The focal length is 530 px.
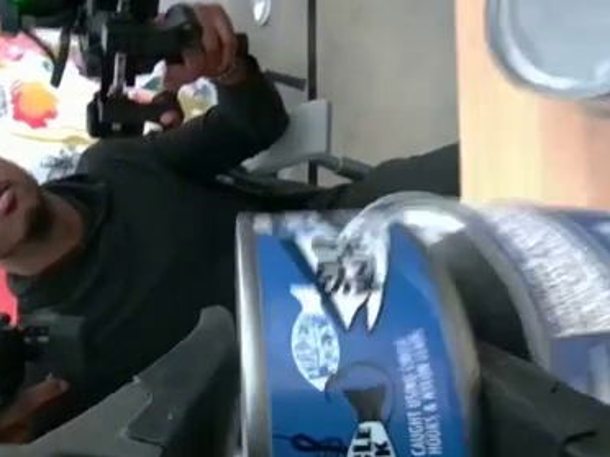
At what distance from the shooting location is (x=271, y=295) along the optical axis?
0.07m

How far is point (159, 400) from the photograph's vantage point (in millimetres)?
67

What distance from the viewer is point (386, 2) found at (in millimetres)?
1802

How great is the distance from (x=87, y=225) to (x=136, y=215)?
2.34 inches

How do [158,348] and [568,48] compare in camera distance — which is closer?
[568,48]

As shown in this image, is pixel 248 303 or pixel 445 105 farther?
pixel 445 105

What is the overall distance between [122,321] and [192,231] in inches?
5.48

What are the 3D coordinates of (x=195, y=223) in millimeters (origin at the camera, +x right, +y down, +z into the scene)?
(-139, -6, 673)

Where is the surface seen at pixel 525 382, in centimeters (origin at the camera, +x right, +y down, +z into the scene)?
(3.1, 2.2, 7.6)

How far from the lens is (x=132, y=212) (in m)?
0.66

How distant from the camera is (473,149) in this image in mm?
321

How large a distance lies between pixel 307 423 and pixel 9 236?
610 mm

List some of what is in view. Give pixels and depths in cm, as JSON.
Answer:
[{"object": "person", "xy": [102, 217], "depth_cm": 64.4}, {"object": "blue-sided tin", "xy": [346, 375], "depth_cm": 7.0}]

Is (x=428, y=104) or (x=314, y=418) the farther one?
(x=428, y=104)

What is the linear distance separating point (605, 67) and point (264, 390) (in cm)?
15.2

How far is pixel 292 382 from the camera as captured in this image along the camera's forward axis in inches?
2.73

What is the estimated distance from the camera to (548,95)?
0.18 m

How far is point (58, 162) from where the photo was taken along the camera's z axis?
1900 millimetres
